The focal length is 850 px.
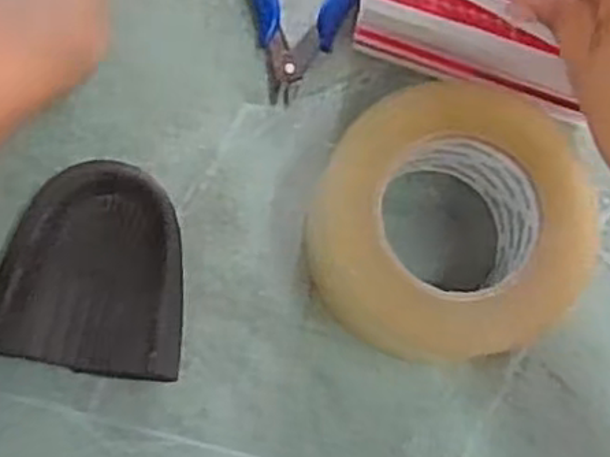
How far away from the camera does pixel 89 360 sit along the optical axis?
16.09 inches

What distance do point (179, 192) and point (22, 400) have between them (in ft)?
0.450

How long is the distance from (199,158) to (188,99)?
0.034m

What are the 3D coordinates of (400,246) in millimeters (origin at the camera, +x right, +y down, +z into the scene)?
(50, 11, 469)

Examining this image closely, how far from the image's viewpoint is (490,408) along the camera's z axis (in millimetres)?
450

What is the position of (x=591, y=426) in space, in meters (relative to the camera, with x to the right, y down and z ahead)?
(0.148, 0.104, 0.456)

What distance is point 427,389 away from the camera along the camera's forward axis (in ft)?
1.472

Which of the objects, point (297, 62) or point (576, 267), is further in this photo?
point (297, 62)

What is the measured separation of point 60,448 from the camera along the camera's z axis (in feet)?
1.357

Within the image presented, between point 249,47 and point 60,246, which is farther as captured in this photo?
point 249,47

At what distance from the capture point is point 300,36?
18.73 inches

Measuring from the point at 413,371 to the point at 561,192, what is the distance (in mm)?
113

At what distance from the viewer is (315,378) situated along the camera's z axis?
442 millimetres

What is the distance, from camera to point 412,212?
47.1 cm

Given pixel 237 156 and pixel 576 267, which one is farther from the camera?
pixel 237 156

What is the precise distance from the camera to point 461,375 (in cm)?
45.1

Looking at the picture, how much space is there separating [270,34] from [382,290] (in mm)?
157

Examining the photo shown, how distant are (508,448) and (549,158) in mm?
148

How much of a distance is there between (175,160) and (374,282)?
127mm

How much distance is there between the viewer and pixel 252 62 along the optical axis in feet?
1.560

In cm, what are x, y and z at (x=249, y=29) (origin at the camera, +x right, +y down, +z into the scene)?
(-3.2, -10.7, 47.9)
